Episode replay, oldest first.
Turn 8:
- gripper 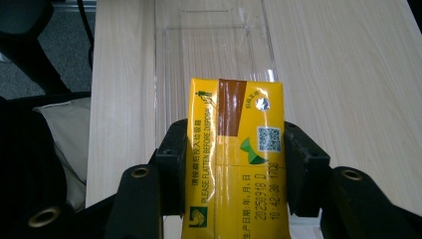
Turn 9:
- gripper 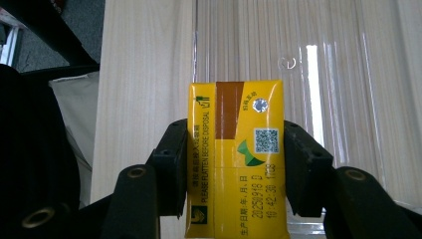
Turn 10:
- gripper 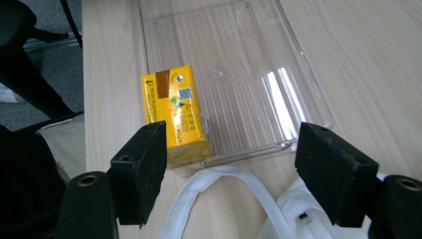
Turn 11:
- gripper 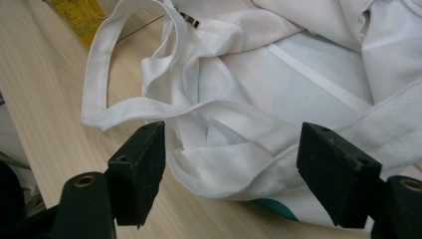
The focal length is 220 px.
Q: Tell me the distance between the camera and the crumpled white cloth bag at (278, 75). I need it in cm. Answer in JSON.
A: {"result_cm": 23.2}
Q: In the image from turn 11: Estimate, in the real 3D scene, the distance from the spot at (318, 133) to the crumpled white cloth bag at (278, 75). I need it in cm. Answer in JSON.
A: {"result_cm": 16.0}
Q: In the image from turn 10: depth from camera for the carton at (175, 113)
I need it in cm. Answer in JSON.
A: {"result_cm": 15.5}
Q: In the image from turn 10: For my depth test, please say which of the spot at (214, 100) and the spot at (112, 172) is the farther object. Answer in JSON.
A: {"result": "spot at (214, 100)"}
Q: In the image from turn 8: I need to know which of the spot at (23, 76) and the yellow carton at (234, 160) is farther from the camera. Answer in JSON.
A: {"result": "spot at (23, 76)"}
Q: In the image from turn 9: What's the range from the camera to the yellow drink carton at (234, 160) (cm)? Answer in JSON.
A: {"result_cm": 7.2}
